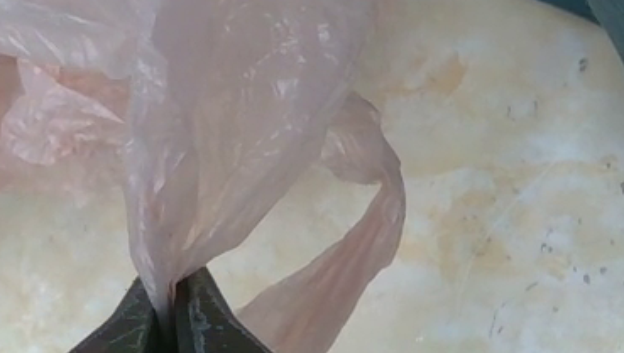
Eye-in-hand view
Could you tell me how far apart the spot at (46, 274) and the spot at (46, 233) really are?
The real-world distance between the spot at (46, 274) and the spot at (46, 233) is approximately 0.9 in.
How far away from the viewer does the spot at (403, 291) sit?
The camera sees the spot at (403, 291) at a depth of 13.7 in.
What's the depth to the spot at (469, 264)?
The depth of the spot at (469, 264) is 13.6 in.
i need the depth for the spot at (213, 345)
The depth of the spot at (213, 345) is 3.7 in.
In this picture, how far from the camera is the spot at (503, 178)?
The distance between the lens and the spot at (503, 178) is 13.7 in.
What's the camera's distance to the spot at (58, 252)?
The spot at (58, 252) sits 15.1 in from the camera.
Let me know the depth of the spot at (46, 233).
The spot at (46, 233) lies at roughly 15.2 in from the camera.
